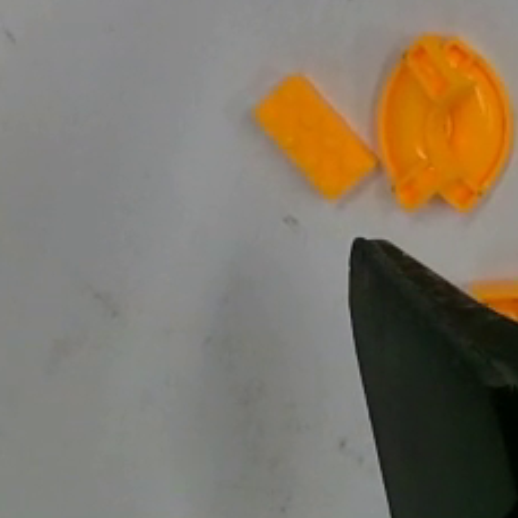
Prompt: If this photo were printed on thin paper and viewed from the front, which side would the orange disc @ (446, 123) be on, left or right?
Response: right

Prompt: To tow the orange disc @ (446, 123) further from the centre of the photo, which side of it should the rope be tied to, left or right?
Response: right

